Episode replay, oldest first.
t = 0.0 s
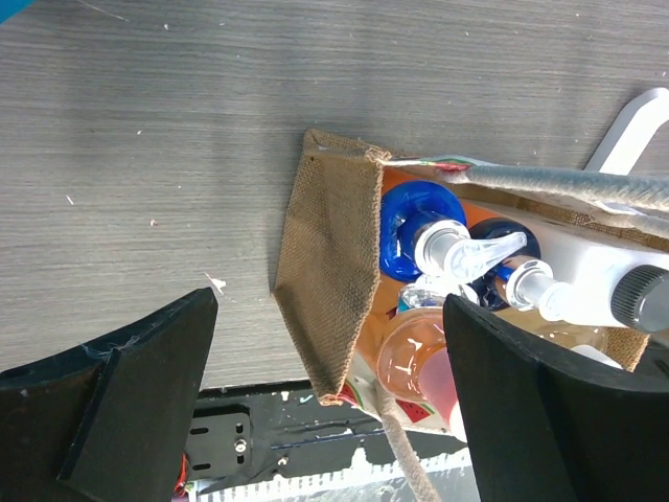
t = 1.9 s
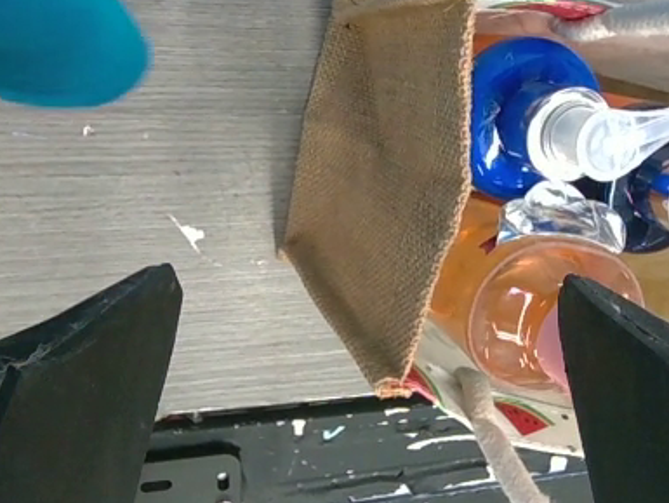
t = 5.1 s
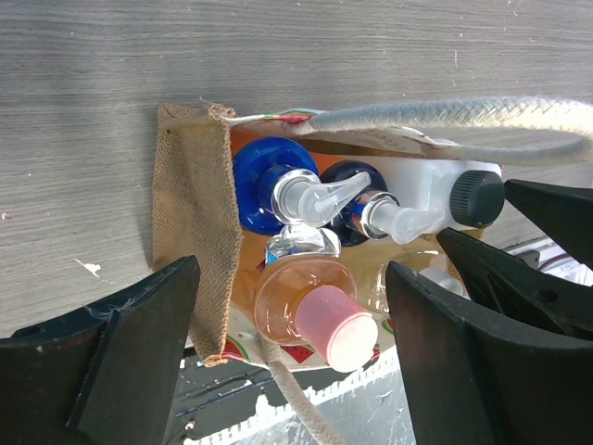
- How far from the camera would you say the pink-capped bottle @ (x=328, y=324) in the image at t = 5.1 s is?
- 160 millimeters
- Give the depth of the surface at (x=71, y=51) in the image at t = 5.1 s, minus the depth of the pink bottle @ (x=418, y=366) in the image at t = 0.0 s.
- 56 millimeters
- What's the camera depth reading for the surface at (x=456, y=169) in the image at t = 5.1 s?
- 223 millimeters
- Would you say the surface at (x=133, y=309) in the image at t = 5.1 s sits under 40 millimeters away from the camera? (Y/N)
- N
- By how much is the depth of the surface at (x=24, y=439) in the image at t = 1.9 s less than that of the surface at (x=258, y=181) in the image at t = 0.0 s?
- 230 millimeters
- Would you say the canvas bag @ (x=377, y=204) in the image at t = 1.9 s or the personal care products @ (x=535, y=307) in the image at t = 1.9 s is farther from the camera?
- The canvas bag
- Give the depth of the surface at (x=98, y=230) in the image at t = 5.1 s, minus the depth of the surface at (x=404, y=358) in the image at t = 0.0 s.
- 91 millimeters
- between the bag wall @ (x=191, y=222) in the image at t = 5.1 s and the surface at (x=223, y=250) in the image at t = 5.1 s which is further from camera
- The bag wall @ (x=191, y=222) in the image at t = 5.1 s
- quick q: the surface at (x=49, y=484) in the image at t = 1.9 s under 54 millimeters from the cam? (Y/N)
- N
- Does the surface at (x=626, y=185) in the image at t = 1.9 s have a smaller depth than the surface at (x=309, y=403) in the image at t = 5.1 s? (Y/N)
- N
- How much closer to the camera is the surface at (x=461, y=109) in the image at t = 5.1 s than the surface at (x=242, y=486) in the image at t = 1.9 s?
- 269 millimeters
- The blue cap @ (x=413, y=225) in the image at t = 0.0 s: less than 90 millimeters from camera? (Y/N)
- N
